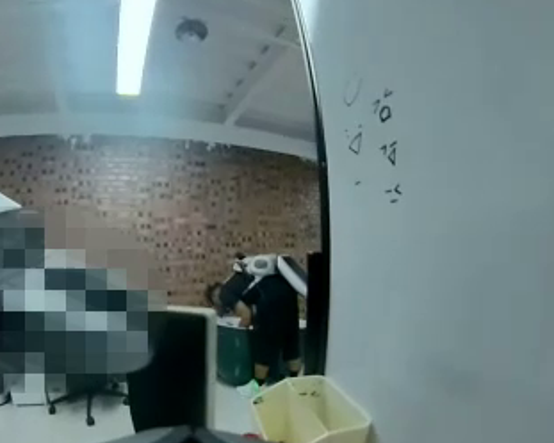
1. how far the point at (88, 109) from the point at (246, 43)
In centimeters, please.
163.0cm.
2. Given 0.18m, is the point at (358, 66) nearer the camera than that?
No.
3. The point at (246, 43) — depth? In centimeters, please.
216.4cm.
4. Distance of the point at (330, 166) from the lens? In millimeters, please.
359mm.
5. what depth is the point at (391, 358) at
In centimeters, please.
22.3cm.
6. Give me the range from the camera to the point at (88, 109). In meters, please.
2.258m.
